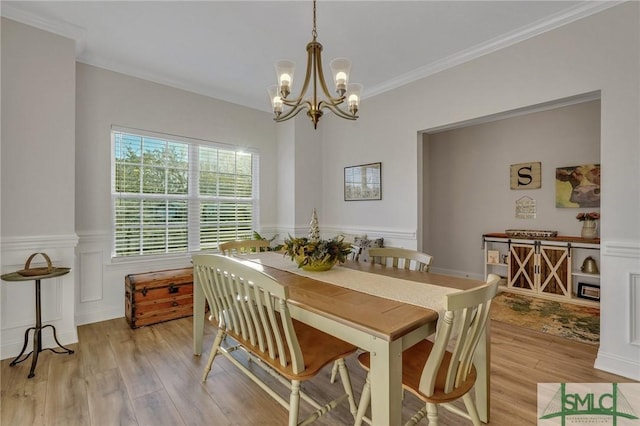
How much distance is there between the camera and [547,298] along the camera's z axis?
4.05 meters

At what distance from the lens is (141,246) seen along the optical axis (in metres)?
3.54

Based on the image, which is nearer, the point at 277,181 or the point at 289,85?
the point at 289,85

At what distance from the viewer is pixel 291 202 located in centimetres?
454

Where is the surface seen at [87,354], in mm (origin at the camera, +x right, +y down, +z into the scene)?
(-1934, 1177, 2521)

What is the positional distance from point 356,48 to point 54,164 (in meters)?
2.97

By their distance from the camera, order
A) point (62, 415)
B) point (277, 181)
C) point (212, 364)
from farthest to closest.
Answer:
point (277, 181) → point (212, 364) → point (62, 415)

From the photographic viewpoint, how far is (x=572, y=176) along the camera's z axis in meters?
4.16

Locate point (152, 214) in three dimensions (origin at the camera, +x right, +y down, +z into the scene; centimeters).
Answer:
(-200, 2, 362)

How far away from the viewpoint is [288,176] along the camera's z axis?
4.60 m

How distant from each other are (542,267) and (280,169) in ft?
13.0

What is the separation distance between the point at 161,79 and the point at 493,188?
500 centimetres

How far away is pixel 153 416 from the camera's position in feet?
5.85

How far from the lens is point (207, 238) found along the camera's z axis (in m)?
4.08

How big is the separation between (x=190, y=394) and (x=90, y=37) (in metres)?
3.19

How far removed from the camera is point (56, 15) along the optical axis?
99.2 inches

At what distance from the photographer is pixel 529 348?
8.58ft

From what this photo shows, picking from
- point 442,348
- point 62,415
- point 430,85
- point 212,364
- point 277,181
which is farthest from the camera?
point 277,181

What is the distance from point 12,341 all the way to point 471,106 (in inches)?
183

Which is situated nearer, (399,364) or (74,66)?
(399,364)

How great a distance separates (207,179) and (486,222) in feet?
14.3

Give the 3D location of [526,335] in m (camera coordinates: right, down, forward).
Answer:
(1.96, 1.17, 2.88)

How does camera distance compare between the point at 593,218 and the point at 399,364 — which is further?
the point at 593,218
